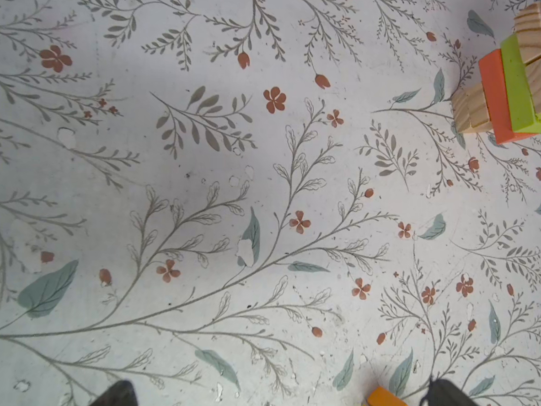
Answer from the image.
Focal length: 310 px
What distance is point (114, 155) from the camera at?
a. 27.5 centimetres b. 18.6 centimetres
b
What distance is point (524, 393) from the camera at?
a. 23.6 centimetres b. 43.9 centimetres
a
What distance is point (279, 242) from the camera at?
a. 38.3 centimetres b. 5.7 centimetres c. 20.3 centimetres d. 10.7 centimetres
c
What distance is point (422, 140) from the camera at?
a. 24.3 centimetres b. 47.0 centimetres
a
What distance is point (251, 210) from the camera at?
a. 20.1 centimetres b. 30.8 centimetres
a
What distance is point (95, 388) from the camera at?
a. 8.2 centimetres b. 16.8 centimetres
b
Camera-to-point (270, 42) range?
a. 22.0 centimetres b. 12.0 centimetres
a
